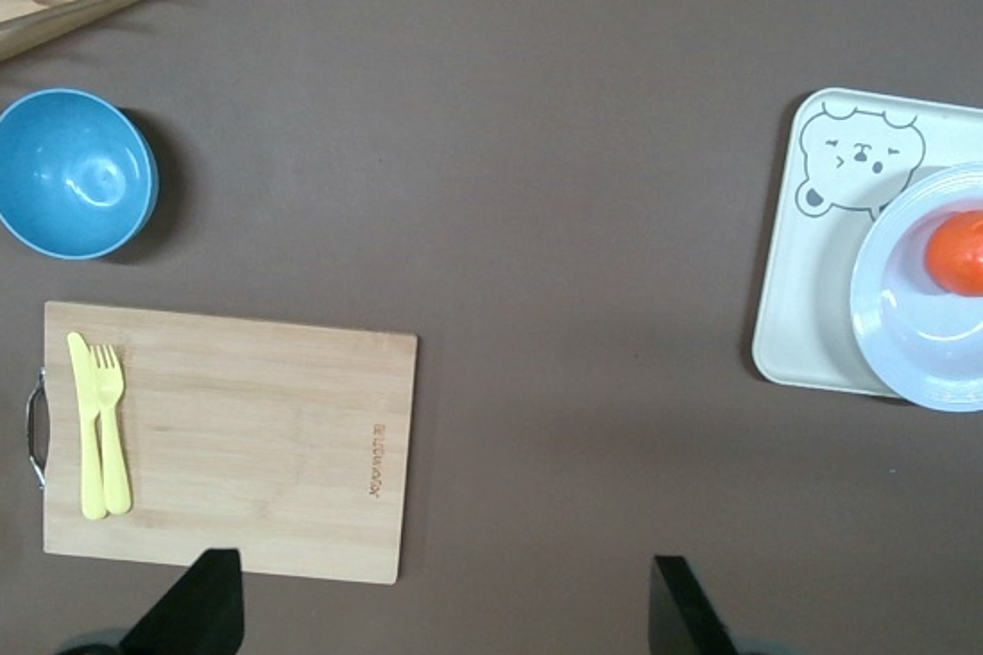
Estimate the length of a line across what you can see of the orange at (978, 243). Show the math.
Actual span: about 7.3 cm
Edges: (978, 210), (978, 296)
Apparent span = 296 - 210 = 86 px
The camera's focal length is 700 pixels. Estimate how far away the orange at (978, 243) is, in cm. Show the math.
Depth = focal length * actual span / apparent span = 700 * 7.3 / 86 = 59.4 cm
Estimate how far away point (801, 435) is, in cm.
65.1
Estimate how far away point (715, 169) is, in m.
0.616
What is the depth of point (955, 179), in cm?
61.8
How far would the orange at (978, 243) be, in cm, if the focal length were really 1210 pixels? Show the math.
Depth = focal length * actual span / apparent span = 1210 * 7.3 / 86 = 102.7 cm
